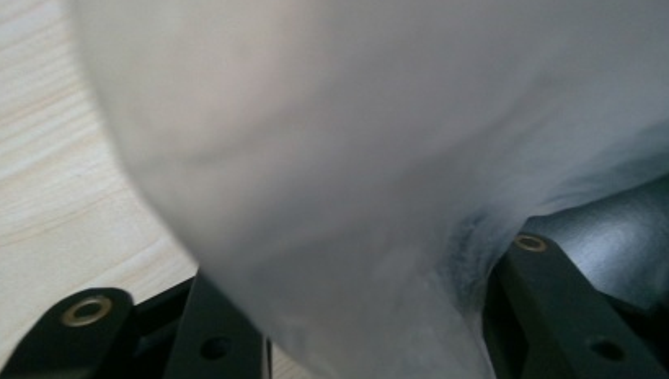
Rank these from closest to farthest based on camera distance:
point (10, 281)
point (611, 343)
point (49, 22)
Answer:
point (611, 343) → point (10, 281) → point (49, 22)

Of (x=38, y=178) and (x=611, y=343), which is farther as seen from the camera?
(x=38, y=178)

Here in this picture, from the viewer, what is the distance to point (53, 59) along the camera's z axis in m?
0.17

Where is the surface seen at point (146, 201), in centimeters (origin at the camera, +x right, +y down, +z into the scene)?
(-8.1, 0.5, 15.3)

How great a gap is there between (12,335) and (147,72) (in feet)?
0.41

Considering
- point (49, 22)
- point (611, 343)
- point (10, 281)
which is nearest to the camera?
point (611, 343)

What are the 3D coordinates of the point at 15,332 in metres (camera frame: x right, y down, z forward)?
(-0.126, 0.056, 0.141)

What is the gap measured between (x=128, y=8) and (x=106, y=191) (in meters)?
0.10

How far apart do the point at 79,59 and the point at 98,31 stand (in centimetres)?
1.7

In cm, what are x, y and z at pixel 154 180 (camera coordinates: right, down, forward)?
(-8.0, -0.4, 15.7)

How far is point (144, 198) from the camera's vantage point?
0.15 m

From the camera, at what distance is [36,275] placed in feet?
0.48

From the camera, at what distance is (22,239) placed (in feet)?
0.49

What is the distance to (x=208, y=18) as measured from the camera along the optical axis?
6.92 inches

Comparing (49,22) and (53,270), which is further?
(49,22)

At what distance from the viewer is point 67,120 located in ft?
0.53

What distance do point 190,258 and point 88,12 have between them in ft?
0.45

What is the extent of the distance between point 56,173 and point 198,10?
10.1cm

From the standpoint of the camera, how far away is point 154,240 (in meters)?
0.15

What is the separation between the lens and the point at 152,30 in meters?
0.17

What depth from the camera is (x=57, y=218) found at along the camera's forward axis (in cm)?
15.2

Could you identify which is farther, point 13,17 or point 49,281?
point 13,17
